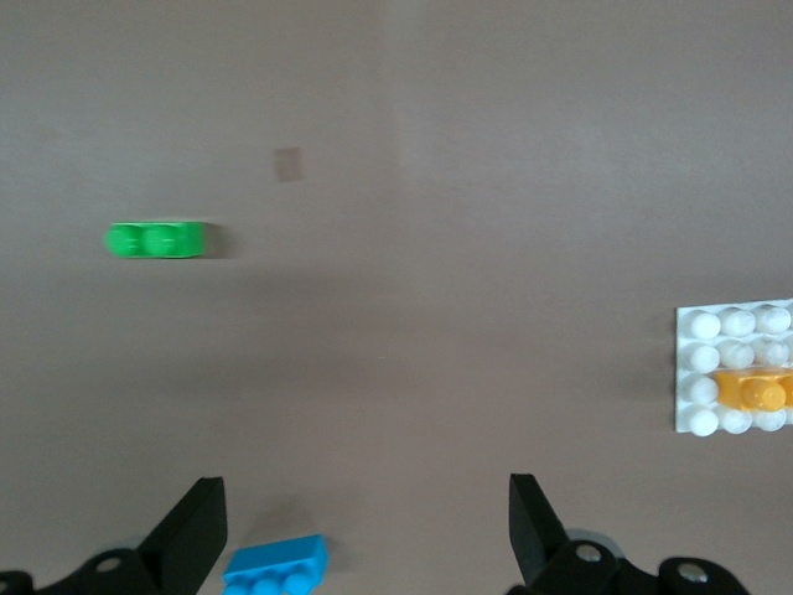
1. Sideways distance, fingertips to the block located at 290,567? [m] Just the number. Count right as positive.
-0.098
2. image from the wrist: is it up or down to get on the block located at 290,567
down
3. Distance from the jaw tips to the block located at 290,567 along the approach axis? [m] Just the number.
0.286
